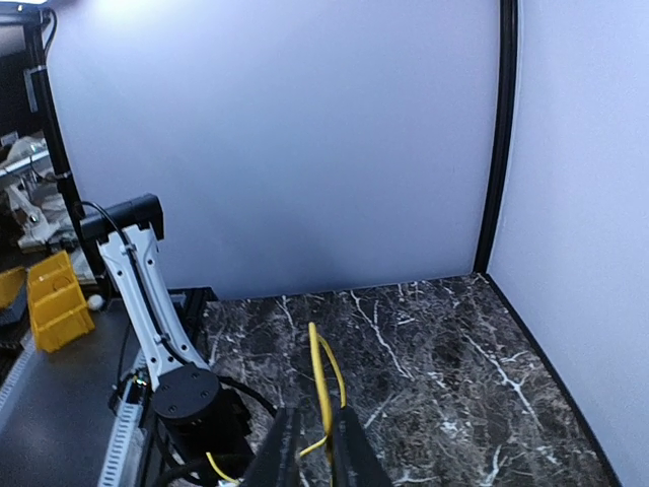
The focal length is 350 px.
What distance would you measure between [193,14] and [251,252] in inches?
21.37

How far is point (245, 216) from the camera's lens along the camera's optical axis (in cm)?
77.1

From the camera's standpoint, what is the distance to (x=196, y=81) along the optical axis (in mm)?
607

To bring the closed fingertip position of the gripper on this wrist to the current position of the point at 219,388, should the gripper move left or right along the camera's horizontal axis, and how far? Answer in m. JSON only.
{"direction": "left", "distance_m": 0.071}

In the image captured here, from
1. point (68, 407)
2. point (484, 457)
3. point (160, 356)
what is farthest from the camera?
point (68, 407)

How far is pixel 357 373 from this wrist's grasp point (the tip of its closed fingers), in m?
0.553

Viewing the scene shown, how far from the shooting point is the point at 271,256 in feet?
2.723

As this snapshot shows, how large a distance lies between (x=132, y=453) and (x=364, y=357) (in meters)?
0.464

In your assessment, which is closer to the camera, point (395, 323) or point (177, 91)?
point (177, 91)

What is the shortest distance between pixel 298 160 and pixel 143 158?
0.339 m

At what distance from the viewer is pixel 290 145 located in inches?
27.36

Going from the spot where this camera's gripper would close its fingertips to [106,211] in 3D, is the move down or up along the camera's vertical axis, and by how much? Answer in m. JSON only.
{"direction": "up", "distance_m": 0.087}

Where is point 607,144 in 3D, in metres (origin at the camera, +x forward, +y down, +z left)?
(0.400, -0.158, -0.464)

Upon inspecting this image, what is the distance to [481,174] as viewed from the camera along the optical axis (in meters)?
0.759

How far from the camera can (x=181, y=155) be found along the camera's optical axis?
0.683 metres

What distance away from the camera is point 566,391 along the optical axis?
1.670 ft

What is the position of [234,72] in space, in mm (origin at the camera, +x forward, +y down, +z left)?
(606, -332, 155)

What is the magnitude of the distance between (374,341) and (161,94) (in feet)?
2.165

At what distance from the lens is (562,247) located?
1.813 ft

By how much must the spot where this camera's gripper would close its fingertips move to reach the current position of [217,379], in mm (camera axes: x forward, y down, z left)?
(151, 51, 75)

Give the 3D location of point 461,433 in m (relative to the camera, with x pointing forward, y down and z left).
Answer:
(0.476, 0.309, -0.240)

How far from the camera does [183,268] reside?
2.731 ft

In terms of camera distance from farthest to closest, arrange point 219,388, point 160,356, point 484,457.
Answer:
1. point 484,457
2. point 160,356
3. point 219,388

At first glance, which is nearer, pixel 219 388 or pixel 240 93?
pixel 219 388

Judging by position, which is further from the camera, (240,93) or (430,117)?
(430,117)

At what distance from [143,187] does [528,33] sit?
0.893 m

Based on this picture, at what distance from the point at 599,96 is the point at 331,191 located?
0.569 metres
